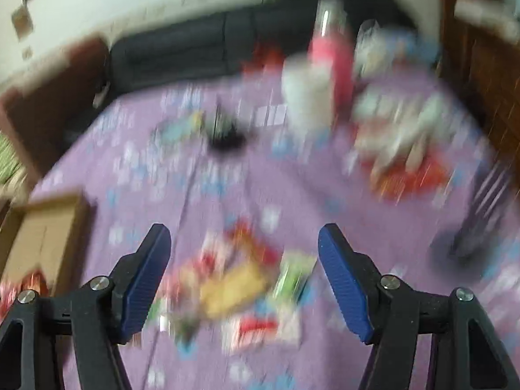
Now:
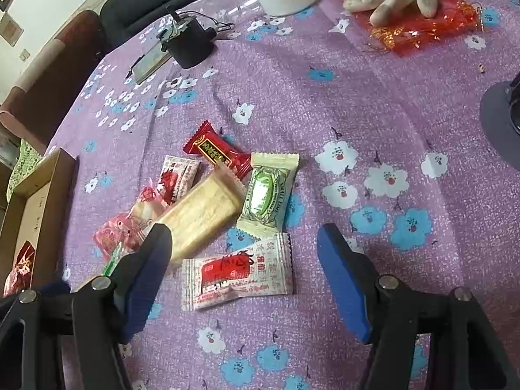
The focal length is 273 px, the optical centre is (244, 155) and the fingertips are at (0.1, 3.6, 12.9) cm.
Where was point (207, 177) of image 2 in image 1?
[241, 262]
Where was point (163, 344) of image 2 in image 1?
[199, 375]
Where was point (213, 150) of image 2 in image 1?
[247, 243]
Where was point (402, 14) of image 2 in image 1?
[395, 168]
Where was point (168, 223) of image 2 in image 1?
[209, 289]
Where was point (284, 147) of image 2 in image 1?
[301, 252]
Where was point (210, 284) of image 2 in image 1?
[247, 336]
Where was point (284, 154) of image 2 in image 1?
[304, 259]
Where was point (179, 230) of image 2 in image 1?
[218, 296]
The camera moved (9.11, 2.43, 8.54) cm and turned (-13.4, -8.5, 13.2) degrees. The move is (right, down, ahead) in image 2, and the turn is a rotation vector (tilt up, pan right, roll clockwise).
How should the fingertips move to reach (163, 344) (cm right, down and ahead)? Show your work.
Same point in image 1: (199, 375)
Lens distortion: too large to triangulate
Depth by eye ≈ 15.8 cm
Right of the camera ≈ -5.9 cm
Down from the camera ≈ 13.8 cm
From the fingertips = (right, down, depth) − fingertips = (-5.9, 13.8, 15.8) − (0.1, 3.6, 12.9) = (-6.0, 10.2, 2.9) cm
If I closed now, would that point be between the fingertips? no
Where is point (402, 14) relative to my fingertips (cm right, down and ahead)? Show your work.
Same point in image 1: (395, 168)
Lens distortion: too large to triangulate
Depth by eye ≈ 20.5 cm
Right of the camera ≈ 15.3 cm
Down from the camera ≈ -13.7 cm
From the fingertips = (right, down, depth) − fingertips = (15.3, -13.7, 20.5) − (0.1, 3.6, 12.9) = (15.2, -17.3, 7.6) cm
If I closed now, would that point be between the fingertips? no
